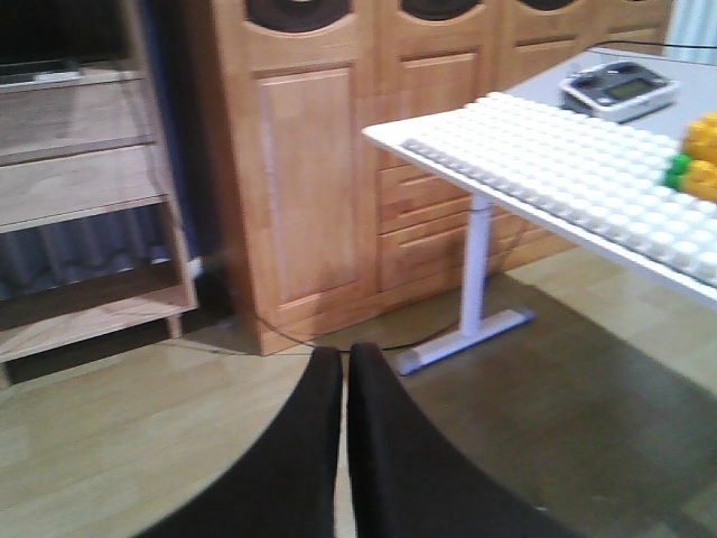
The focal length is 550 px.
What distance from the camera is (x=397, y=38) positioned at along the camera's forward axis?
130.3 centimetres

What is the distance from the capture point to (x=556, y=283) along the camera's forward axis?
181.7cm

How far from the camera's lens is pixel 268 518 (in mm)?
61

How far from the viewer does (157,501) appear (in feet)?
3.807

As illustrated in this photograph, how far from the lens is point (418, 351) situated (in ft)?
4.864

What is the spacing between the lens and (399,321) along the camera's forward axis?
166.9cm

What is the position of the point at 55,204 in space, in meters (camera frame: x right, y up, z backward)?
(-0.686, 0.095, -1.308)

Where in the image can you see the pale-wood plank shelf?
[84,168]

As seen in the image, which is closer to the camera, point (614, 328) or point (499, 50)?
point (499, 50)

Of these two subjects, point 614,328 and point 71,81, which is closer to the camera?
point 71,81

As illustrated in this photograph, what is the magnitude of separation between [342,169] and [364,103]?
0.562ft

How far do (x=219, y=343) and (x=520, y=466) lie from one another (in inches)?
34.13

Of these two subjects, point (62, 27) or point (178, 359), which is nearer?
point (62, 27)

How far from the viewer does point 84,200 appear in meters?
1.333

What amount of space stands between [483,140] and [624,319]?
91.7cm

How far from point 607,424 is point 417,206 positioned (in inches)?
28.30

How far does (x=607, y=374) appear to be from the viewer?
1.429m

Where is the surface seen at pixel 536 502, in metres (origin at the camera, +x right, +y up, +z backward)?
(0.381, -0.523, -1.139)
